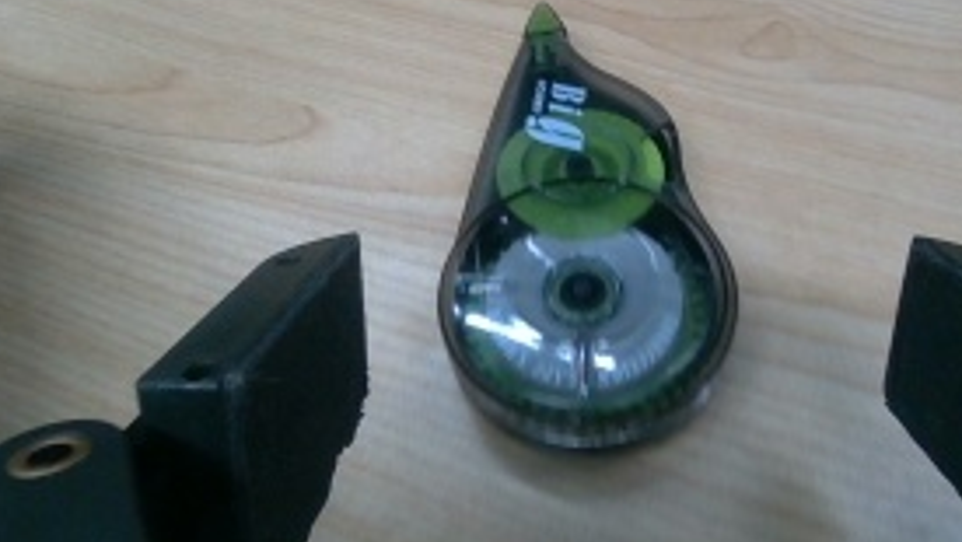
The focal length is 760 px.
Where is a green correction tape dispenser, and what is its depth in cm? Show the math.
Position in the image: (585, 281)
Opposite edges: (469, 199), (735, 288)
Size in pixels = √((735 − 469)² + (288 − 199)²) = 280 px
Physical size ≈ 5.0 cm
Distance = focal length × physical size / size in pixels = 760 × 5.0 / 280 = 13.6 cm
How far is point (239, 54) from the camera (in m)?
0.19
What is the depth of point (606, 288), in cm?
12.4
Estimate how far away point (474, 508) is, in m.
0.12
